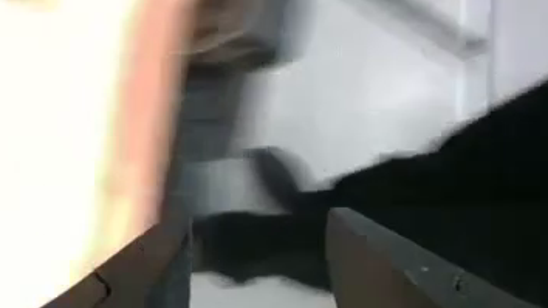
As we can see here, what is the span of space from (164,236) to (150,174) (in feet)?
0.394

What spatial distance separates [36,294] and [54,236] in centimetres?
2.1

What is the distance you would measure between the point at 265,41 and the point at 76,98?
0.252 ft

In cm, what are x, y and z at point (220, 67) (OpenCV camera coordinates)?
(-2.2, -3.5, 20.2)

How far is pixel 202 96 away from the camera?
216 mm

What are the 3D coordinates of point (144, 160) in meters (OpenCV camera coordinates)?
(-0.054, 0.003, 0.203)

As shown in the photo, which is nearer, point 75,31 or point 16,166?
point 16,166

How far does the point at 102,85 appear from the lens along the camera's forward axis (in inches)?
7.75

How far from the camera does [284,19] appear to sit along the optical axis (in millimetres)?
188

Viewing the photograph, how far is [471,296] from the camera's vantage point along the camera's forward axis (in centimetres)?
7.0

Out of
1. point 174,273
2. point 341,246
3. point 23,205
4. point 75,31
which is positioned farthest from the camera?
point 75,31

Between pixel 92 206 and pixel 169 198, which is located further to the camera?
pixel 169 198

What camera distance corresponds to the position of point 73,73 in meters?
0.190

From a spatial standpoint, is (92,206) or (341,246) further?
(92,206)

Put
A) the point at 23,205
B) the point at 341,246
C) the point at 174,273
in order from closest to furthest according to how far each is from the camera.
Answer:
the point at 174,273
the point at 341,246
the point at 23,205

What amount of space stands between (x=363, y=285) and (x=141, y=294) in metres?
0.040

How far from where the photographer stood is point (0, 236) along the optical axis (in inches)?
6.55

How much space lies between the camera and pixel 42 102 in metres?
0.181

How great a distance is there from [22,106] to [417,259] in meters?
0.153

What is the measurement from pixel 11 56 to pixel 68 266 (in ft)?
0.267

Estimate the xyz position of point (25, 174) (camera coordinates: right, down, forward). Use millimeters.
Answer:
(-91, 7, 174)

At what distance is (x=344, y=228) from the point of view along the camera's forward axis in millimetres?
97

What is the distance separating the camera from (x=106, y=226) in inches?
7.45
